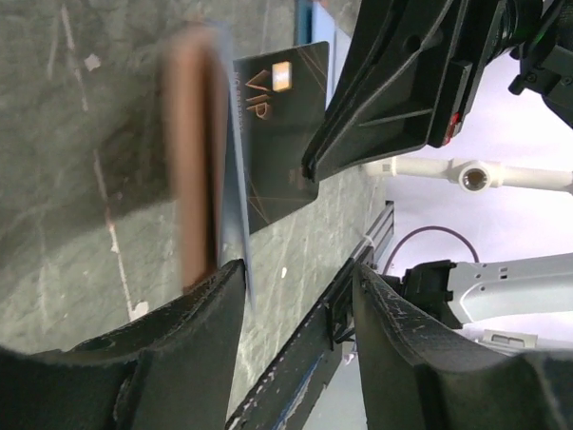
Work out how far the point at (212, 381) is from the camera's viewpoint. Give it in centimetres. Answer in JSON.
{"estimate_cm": 10.4}
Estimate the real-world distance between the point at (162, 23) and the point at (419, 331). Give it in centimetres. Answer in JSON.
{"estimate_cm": 20.7}
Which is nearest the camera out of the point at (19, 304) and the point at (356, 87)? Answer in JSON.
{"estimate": "point at (19, 304)"}
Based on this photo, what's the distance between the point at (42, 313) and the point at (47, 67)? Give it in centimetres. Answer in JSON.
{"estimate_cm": 9.9}
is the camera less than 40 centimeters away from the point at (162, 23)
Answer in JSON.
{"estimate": true}
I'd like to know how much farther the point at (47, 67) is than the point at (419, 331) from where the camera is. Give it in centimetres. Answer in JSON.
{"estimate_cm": 8.6}
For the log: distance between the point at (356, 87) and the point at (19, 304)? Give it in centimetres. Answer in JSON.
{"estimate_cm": 17.5}
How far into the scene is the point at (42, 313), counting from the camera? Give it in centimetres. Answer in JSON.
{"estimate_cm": 17.4}
